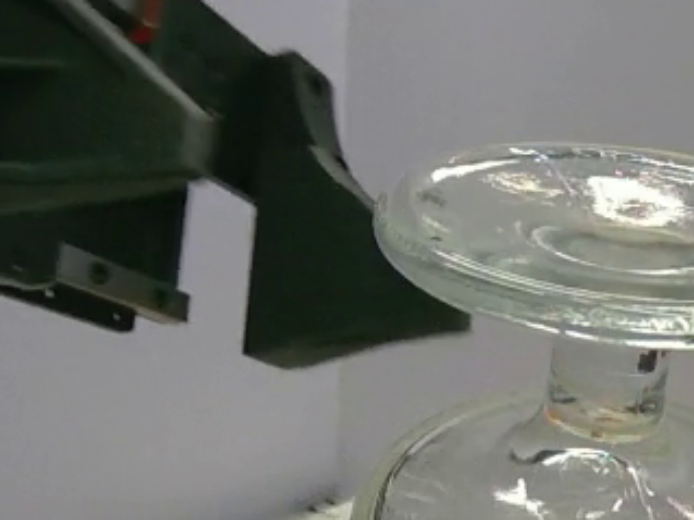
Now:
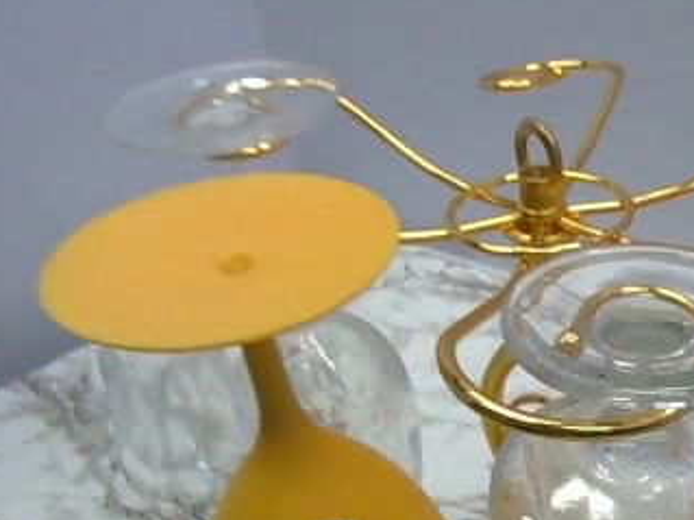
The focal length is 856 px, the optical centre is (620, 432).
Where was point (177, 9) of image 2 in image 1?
hidden
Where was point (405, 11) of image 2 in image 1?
[464, 366]
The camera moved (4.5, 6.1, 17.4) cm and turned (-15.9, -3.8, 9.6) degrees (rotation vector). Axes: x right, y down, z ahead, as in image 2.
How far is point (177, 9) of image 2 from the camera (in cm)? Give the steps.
In image 1: hidden, so can't triangulate
Depth ≈ 79.8 cm
